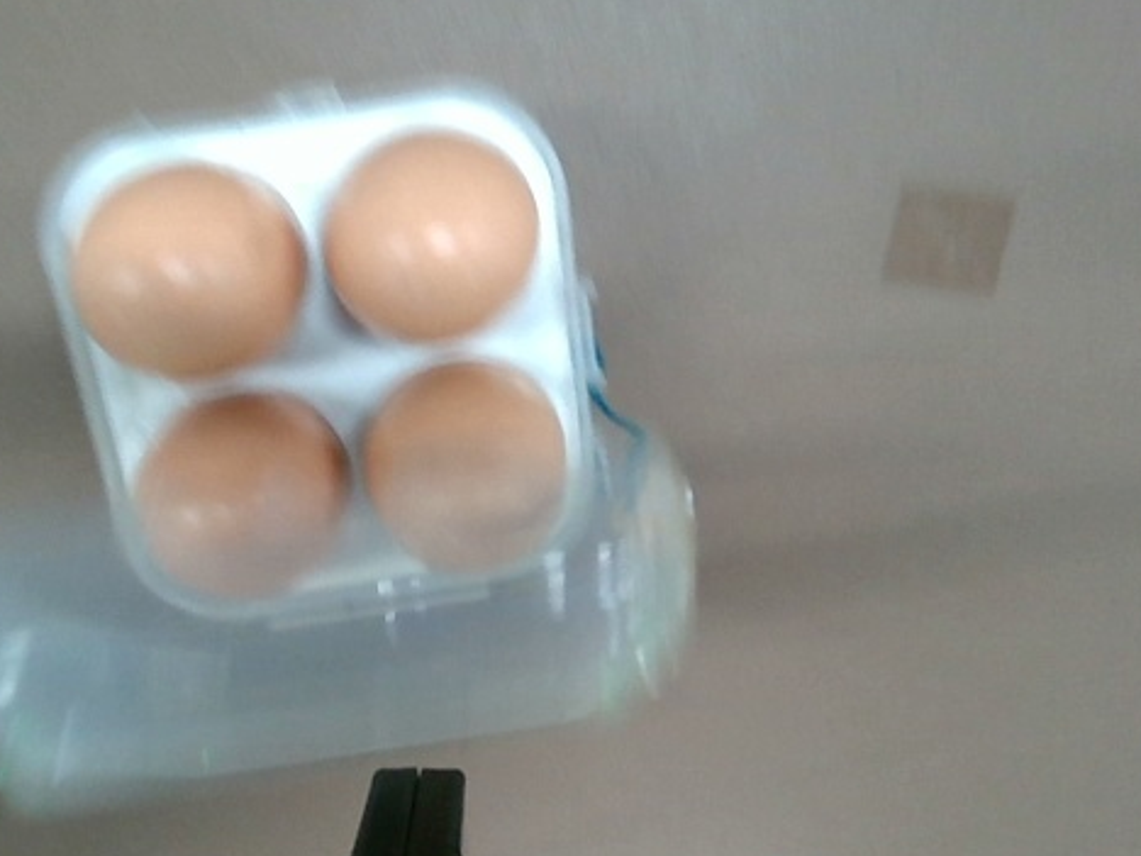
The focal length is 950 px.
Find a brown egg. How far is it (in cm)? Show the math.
Position in the image: (191, 267)
Edges: (71, 271), (305, 271)
Size in pixels = 305 - 71 = 234 px
Physical size ≈ 4.5 cm
Distance = focal length × physical size / size in pixels = 950 × 4.5 / 234 = 18.3 cm
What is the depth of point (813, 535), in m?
0.251
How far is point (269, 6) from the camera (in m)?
0.203
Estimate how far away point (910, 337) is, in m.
0.236
